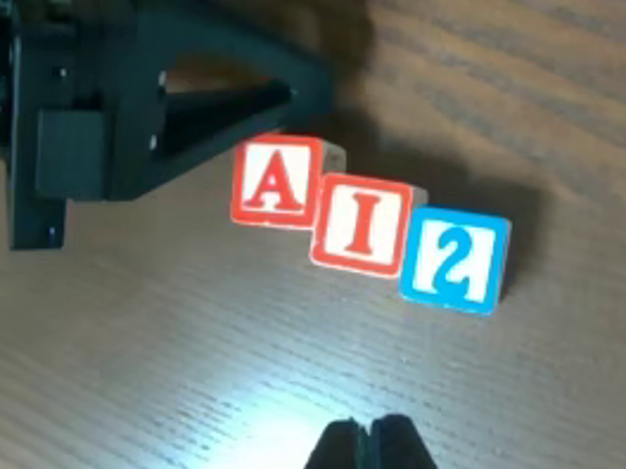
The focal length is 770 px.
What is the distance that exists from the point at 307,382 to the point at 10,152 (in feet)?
0.447

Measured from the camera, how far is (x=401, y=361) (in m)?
0.271

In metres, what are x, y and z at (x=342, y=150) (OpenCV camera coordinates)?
(0.010, -0.029, 0.261)

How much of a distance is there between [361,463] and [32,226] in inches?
5.62

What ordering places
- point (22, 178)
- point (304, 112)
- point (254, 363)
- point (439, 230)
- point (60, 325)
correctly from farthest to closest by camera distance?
1. point (60, 325)
2. point (254, 363)
3. point (304, 112)
4. point (439, 230)
5. point (22, 178)

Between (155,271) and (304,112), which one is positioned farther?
(155,271)

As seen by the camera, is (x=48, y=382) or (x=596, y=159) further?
(x=48, y=382)

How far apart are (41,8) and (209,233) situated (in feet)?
0.415

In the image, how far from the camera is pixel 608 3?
250 mm

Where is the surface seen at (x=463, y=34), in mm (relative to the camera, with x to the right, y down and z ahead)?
(53, -71, 265)

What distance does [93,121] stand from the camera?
7.47 inches

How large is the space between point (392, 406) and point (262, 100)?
0.115 metres

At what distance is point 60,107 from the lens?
18.5cm

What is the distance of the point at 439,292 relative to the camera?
23.6 cm

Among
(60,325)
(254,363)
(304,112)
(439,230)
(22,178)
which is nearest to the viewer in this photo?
(22,178)

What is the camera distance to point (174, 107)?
0.253 metres

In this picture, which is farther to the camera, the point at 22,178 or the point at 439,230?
the point at 439,230

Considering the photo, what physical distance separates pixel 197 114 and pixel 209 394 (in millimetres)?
107

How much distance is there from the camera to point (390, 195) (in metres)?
0.241

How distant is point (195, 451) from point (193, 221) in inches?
3.39

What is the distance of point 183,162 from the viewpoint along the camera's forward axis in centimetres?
24.1

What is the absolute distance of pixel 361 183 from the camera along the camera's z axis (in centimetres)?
24.4

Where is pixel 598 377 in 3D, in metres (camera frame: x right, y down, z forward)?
(0.094, 0.047, 0.250)
